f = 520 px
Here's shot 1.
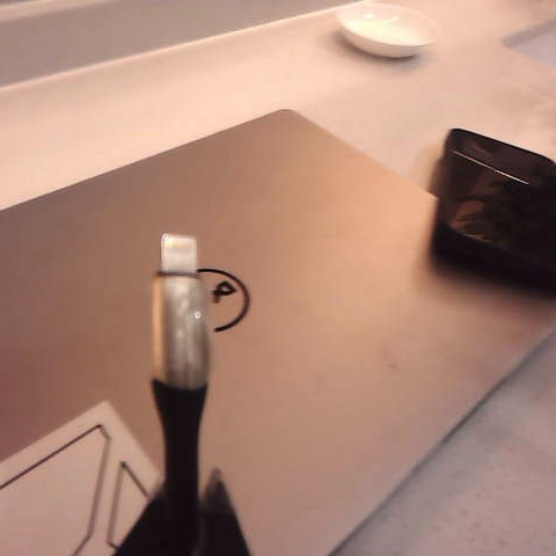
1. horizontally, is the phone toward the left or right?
Right.
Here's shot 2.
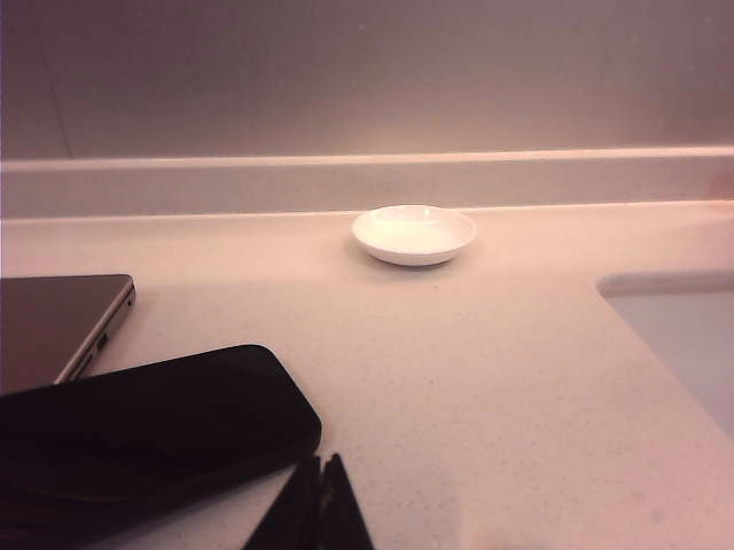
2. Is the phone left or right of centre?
Left.
